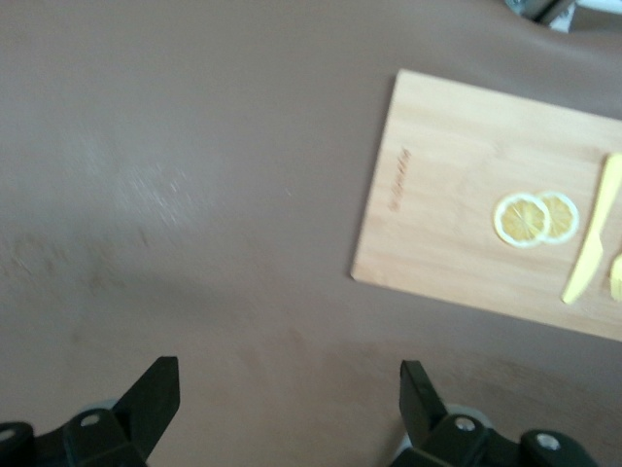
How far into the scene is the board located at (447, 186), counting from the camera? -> 0.418 meters.
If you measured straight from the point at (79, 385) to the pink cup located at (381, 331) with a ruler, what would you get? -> I don't see the pink cup anywhere in the frame.
